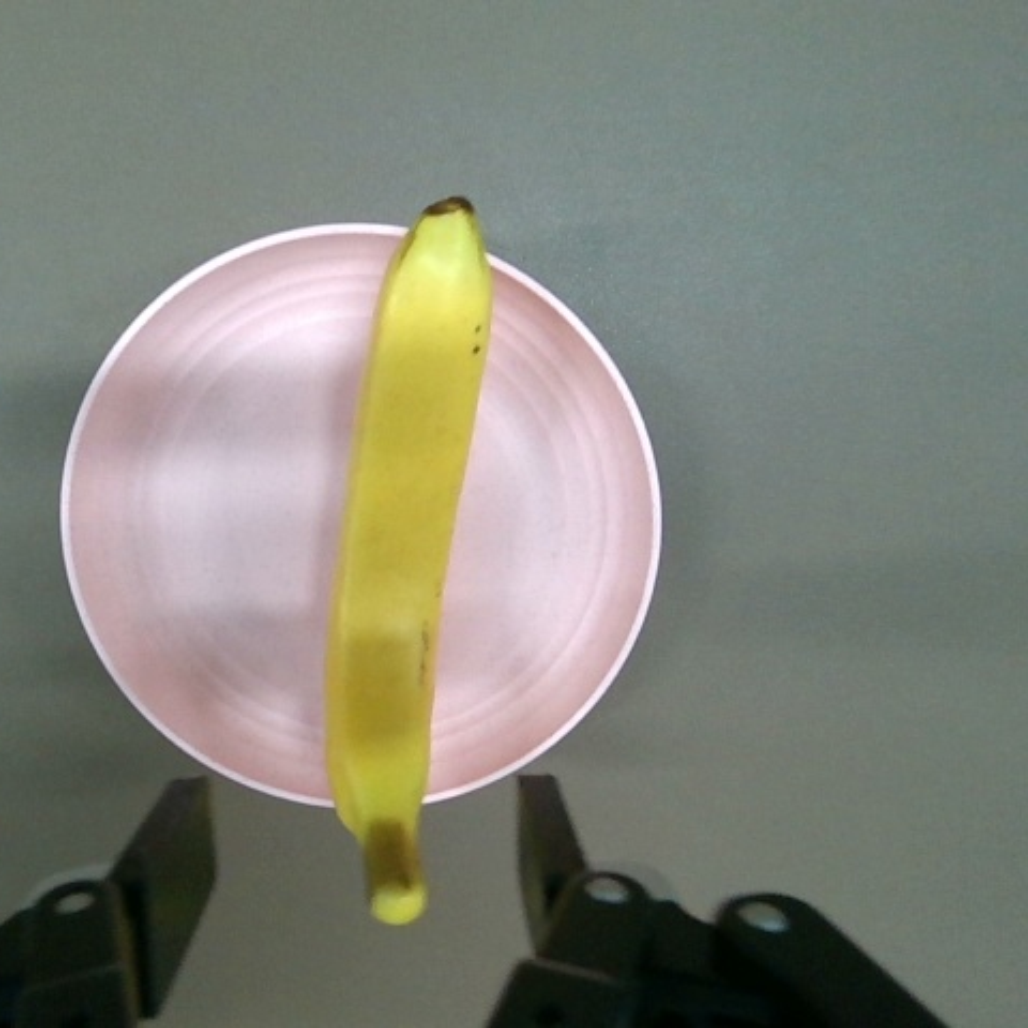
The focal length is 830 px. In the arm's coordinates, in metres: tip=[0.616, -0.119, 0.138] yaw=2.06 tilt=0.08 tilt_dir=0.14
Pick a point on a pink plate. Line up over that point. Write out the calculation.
Pink plate: pixel (206, 461)
Going straight down, the gripper lands at: (387, 660)
Error right in the picture ≈ -0.065 m
Error up in the picture ≈ 0.054 m
Picture right, in the arm's axes = (cos(yaw), sin(yaw)) = (cos(2.06), sin(2.06)) = (-0.470, 0.883)
Picture up, in the arm's axes = (-sin(yaw), cos(yaw)) = (-0.883, -0.470)
Move = error right · picture right + error up · picture up = -0.065 · (-0.470, 0.883) + 0.054 · (-0.883, -0.470) = (-0.017, -0.083) m
Goal = tip + move = (0.616, -0.119) + (-0.017, -0.083) = (0.599, -0.202) m
Distance to move = √((-0.017)² + (-0.083)²) = 0.085 m
Lined up before moving (within 0.02 m)? 0.085 ≥ 0.02, so no
